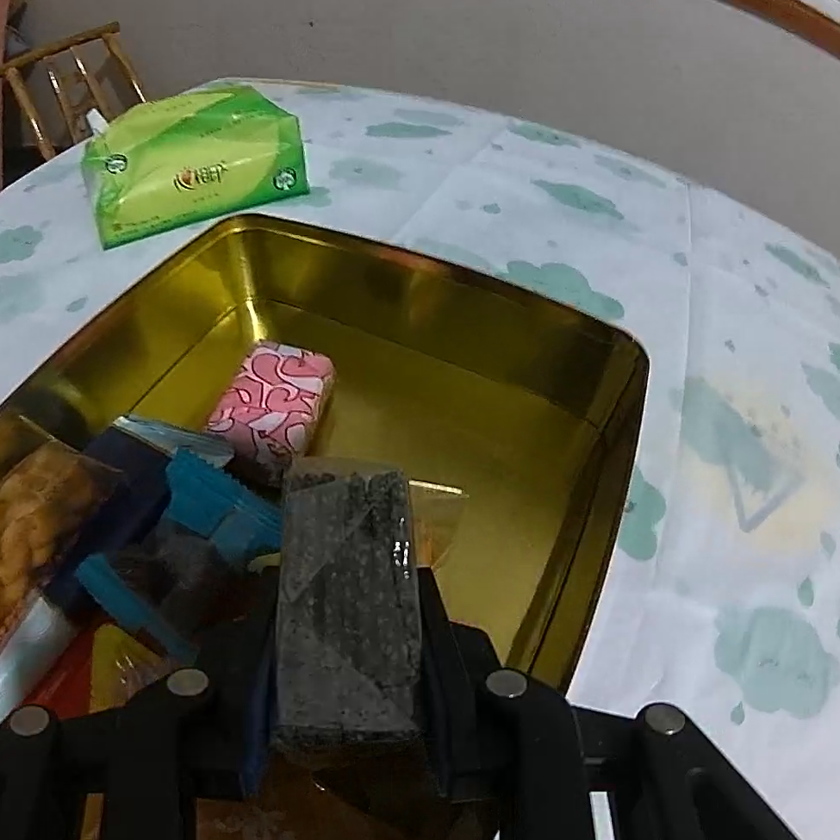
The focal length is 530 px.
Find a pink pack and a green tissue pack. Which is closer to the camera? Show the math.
Pink pack: pixel (270, 407), depth ~ 17.4 cm
Green tissue pack: pixel (203, 154), depth ~ 26.9 cm
Compare the depths: 17.4 < 26.9
Answer: pink pack
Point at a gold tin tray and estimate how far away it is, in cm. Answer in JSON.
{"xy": [476, 384], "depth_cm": 20.7}
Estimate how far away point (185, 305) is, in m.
0.205
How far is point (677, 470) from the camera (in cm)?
18.3
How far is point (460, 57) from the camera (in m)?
0.885
